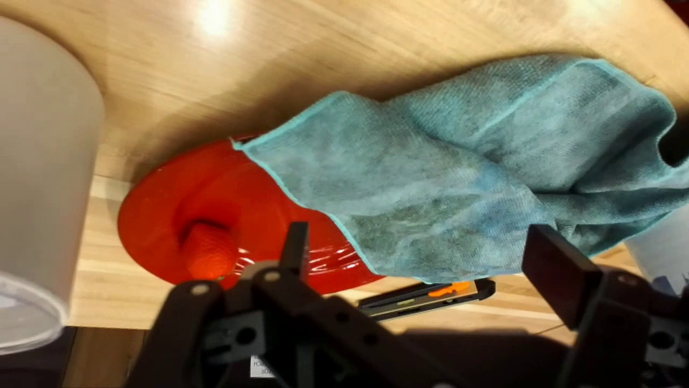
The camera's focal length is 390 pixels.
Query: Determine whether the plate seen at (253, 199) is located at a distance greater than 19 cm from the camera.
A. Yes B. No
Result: A
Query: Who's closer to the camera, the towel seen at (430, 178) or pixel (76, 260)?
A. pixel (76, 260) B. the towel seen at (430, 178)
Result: A
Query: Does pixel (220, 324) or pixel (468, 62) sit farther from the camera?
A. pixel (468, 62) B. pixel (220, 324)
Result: A
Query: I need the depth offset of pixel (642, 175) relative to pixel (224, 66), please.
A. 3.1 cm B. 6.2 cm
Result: B
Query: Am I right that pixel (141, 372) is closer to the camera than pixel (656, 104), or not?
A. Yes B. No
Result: A
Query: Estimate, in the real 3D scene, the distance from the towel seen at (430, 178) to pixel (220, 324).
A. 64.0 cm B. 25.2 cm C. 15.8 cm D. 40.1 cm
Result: C
